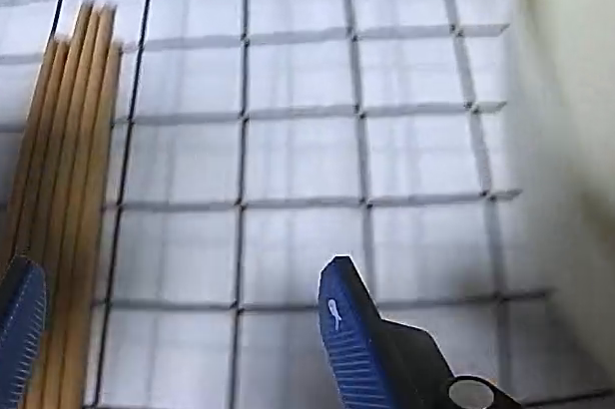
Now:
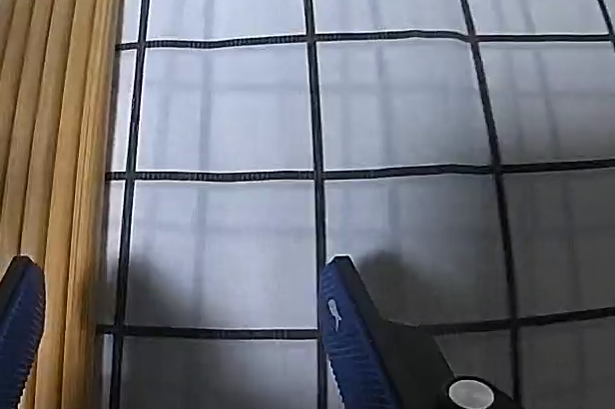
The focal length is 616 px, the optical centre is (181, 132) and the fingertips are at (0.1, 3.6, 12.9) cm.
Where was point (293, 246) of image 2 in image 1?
[216, 356]
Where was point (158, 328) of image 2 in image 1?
[124, 408]
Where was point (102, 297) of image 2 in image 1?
[85, 383]
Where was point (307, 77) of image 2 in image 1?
[235, 236]
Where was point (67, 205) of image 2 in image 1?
[64, 321]
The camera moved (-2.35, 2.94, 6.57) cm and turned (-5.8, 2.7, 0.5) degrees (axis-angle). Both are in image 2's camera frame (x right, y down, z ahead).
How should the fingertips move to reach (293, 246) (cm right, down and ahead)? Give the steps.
Match in image 1: (216, 356)
Lens distortion: small
Without the rotation = (216, 356) rotated by (5.8, -2.7, -0.5) degrees = (188, 287)
Parallax in x = 188 − 293 = -105 px
Pixels from centre = 188 − 181 = 7 px
Depth = (focal length × move right − pixels from centre × move ahead) / parallax = (616 × (-2.35) − 7 × 6.57) / (-105) = (-1447.6 − 45.99) / (-105) = -1493.59 / (-105) = 14.2 cm
Right of the camera = (x − centre x) × depth / focal length = (293 − 181) × 14.2 / 616 = 2.6 cm
Down from the camera = (y − centre y) × depth / focal length = (246 − 132) × 14.2 / 616 = 2.6 cm
Offset = (right, down, depth) − fingertips = (2.6, 2.6, 14.2) − (0.1, 3.6, 12.9) = (2.5, -1.0, 1.3) cm
Between the fingers? no
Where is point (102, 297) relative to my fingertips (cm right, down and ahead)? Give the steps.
Match in image 1: (85, 383)
Lens distortion: too large to triangulate
Depth by eye ≈ 14.3 cm
Right of the camera ≈ -1.9 cm
Down from the camera ≈ 4.0 cm
Offset = (right, down, depth) − fingertips = (-1.9, 4.0, 14.3) − (0.1, 3.6, 12.9) = (-2.0, 0.4, 1.4) cm
Between the fingers? maybe
